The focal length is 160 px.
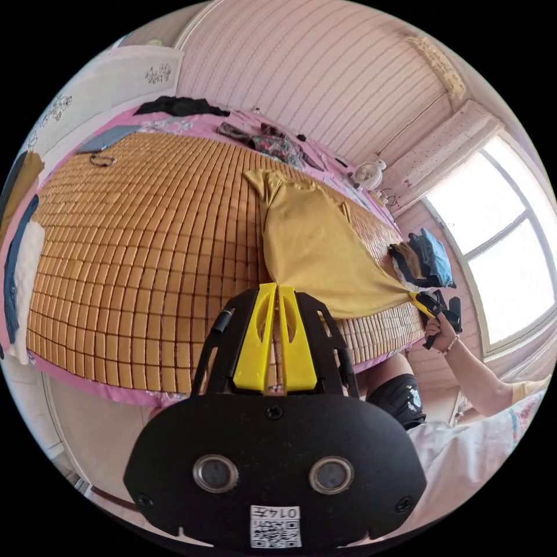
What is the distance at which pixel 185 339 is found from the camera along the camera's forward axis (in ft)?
0.701

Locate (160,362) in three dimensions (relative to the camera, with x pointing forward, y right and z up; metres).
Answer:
(0.182, -0.176, -0.116)

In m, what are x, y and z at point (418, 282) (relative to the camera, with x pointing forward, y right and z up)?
(0.668, 0.711, 0.002)

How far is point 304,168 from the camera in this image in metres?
0.716

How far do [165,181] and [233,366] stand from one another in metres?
0.468

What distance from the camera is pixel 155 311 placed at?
0.674ft

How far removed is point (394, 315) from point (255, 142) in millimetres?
909

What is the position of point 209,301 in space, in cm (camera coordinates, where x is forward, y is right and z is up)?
(25.4, -11.9, -3.1)

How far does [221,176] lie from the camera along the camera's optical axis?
399mm

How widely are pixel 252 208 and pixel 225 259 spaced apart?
18.1cm

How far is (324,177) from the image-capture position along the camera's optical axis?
0.794 meters

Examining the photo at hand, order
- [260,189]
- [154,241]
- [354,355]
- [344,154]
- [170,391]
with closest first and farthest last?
[170,391]
[154,241]
[354,355]
[260,189]
[344,154]

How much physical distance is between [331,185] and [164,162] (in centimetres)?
78.9

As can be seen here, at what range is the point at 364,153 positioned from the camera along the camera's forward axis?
1435 millimetres

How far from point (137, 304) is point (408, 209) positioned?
2317 millimetres

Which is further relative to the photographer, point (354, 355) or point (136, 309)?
point (354, 355)

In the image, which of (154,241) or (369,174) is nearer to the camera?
(154,241)

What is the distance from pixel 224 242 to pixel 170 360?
23.8cm

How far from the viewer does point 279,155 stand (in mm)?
620

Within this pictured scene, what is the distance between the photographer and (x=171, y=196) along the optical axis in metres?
0.297

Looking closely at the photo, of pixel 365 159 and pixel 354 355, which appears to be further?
pixel 365 159

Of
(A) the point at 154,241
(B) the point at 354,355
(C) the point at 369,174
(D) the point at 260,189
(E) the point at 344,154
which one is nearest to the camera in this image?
(A) the point at 154,241

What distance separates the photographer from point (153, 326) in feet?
0.644
